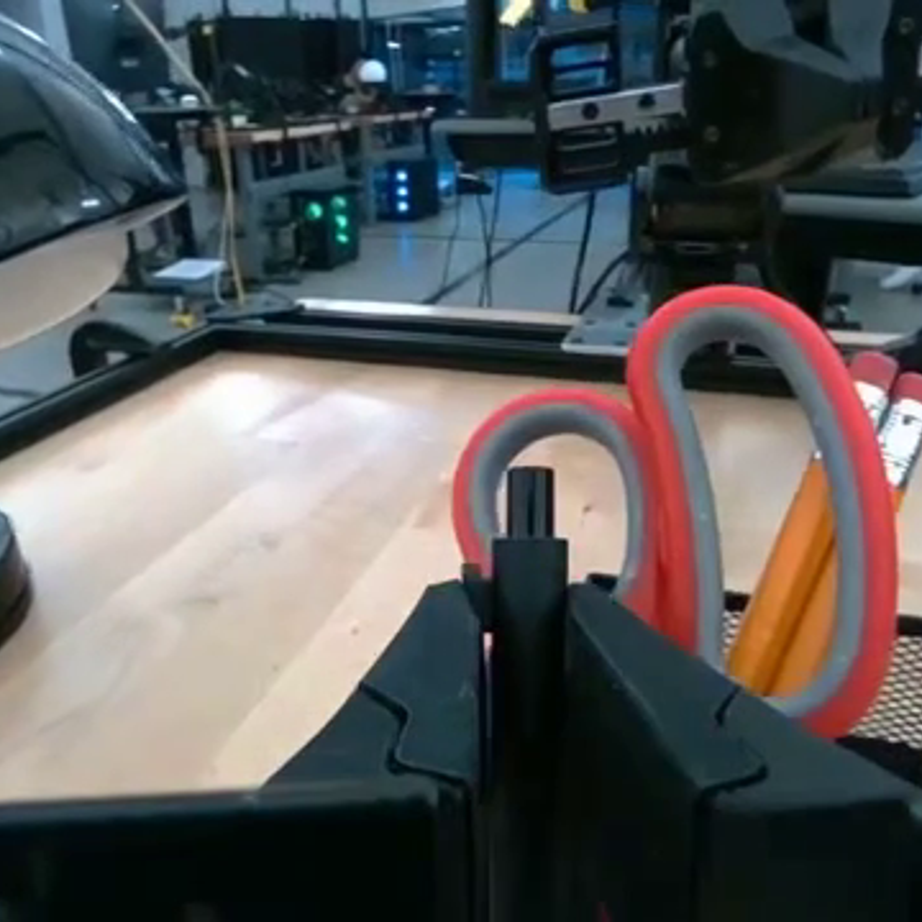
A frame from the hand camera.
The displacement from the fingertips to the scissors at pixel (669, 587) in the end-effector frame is 2 centimeters to the right, 0 centimeters up and 1 centimeter forward.
